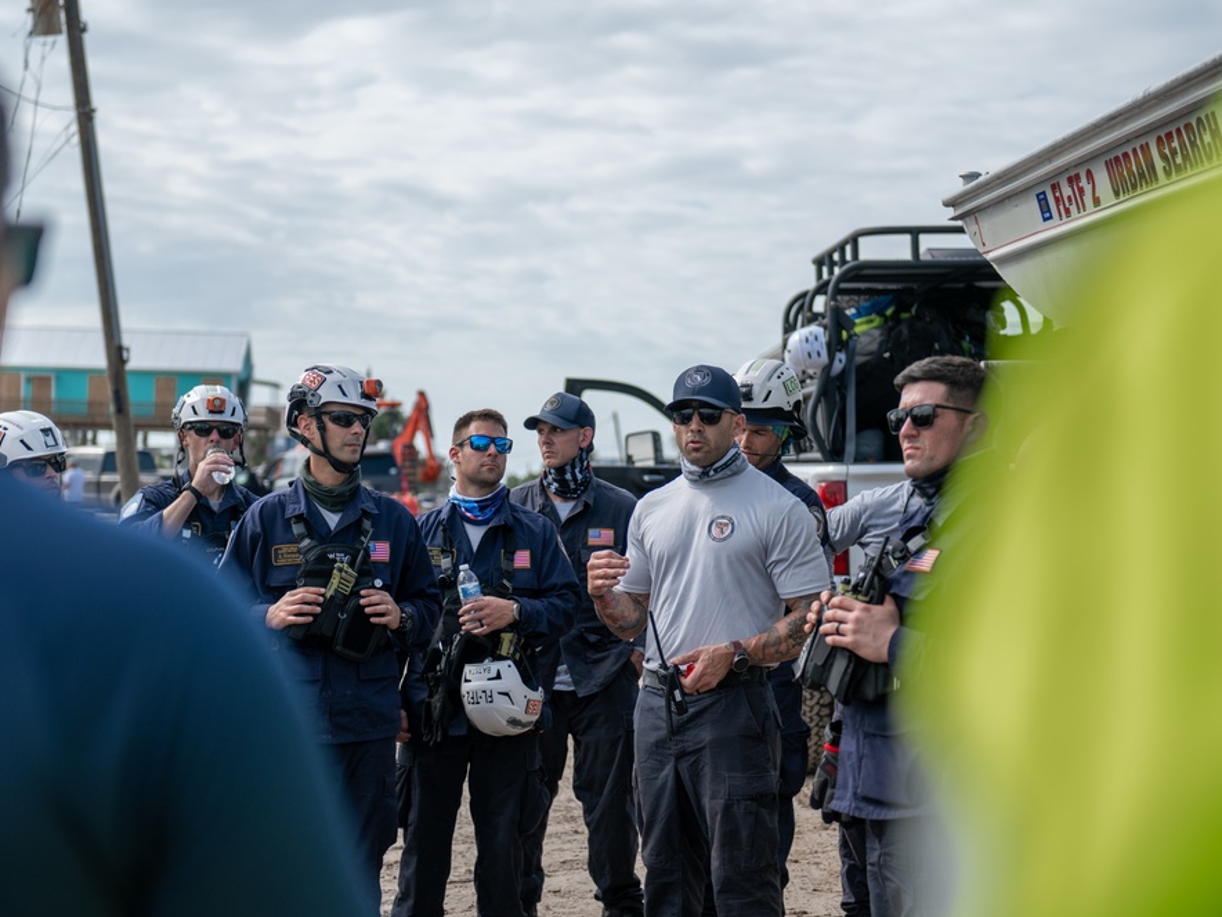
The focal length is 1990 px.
> Which is closest to the camera between the navy baseball cap seen at (707, 389) and the black sunglasses seen at (11, 246)?
black sunglasses
> How far away from the viewer does the gray t-shirt sit, in cm? Just the number.
482
> Camera-to-pixel (335, 685) range, in cm? Just the number.
508
> If I'm looking through this camera, how far away is pixel (1189, 365), in cm? Just the number.
226
> From the camera, how far is pixel (132, 728), in cm? Just the number.
240
> How far from the camera would you say pixel (61, 596) is, in cm? Just the number.
241
